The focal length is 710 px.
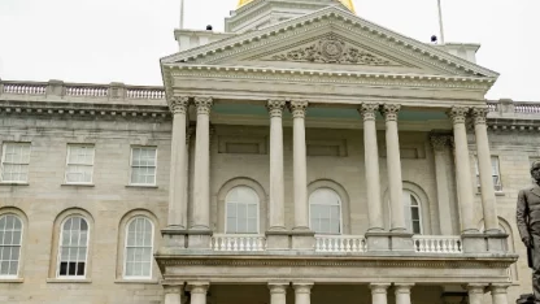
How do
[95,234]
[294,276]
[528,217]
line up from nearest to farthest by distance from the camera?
[528,217], [294,276], [95,234]

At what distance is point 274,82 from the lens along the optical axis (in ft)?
91.2

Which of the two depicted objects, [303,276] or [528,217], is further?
[303,276]

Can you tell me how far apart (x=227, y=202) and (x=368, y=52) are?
28.2 feet

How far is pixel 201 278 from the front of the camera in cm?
2471

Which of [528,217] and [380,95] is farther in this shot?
[380,95]

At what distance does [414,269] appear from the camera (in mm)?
25635

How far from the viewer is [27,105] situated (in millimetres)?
31084

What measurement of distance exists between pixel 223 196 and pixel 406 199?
8050 mm

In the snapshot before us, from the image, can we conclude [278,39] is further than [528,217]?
Yes

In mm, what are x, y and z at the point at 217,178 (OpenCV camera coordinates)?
(-2222, 1134, 30222)

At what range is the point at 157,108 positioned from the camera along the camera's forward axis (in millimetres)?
31388

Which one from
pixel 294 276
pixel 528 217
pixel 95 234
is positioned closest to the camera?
pixel 528 217

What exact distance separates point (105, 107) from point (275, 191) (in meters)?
9.66

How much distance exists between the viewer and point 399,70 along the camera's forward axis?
28541 millimetres

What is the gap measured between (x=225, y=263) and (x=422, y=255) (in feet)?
23.6

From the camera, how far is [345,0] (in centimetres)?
4658

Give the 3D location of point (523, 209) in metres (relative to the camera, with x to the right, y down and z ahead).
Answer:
(4.01, 0.91, 10.99)

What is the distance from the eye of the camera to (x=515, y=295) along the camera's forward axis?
99.5 ft

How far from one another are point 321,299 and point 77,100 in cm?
1364

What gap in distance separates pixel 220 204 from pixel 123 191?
4.22 m

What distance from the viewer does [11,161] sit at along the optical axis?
30883 mm

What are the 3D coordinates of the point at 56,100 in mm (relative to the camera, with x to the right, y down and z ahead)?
(-9245, -2216, 31315)
